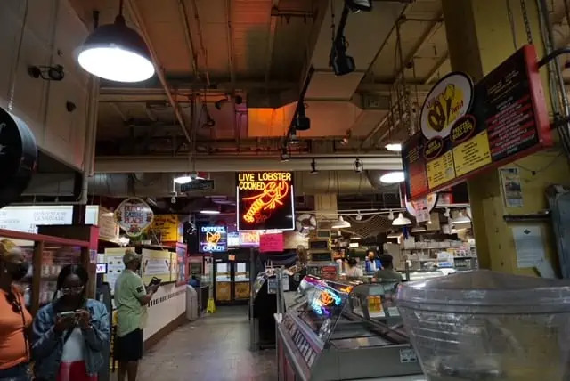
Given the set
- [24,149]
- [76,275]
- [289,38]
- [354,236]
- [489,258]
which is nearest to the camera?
[24,149]

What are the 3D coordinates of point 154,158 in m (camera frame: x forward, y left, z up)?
(6.84, 2.46, 0.60)

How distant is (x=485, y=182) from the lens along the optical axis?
2.60 m

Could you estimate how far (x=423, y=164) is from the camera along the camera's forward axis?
317 centimetres

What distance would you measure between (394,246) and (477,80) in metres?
12.1

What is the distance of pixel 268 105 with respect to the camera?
18.9 ft

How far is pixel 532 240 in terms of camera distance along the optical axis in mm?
2385

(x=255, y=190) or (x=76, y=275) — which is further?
(x=255, y=190)

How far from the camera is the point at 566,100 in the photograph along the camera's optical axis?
239 centimetres

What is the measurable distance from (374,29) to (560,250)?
2.60 m

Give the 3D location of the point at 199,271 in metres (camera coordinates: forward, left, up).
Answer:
(16.77, 3.97, -3.72)

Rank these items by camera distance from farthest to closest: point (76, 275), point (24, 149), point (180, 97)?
point (180, 97) > point (76, 275) > point (24, 149)

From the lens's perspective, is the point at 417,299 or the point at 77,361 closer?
the point at 417,299

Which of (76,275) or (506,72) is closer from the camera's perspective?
(506,72)

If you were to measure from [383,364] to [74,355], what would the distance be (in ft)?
8.12

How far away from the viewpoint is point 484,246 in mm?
2615

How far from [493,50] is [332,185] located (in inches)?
245

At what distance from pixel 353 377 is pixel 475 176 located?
1647 mm

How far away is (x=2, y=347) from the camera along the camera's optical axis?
2.49 metres

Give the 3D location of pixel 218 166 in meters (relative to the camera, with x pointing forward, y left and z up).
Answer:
(6.70, 1.22, 0.44)

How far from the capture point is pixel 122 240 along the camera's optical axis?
9883 millimetres

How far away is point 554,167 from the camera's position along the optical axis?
2.44 meters

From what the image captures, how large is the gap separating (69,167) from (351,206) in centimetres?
1117
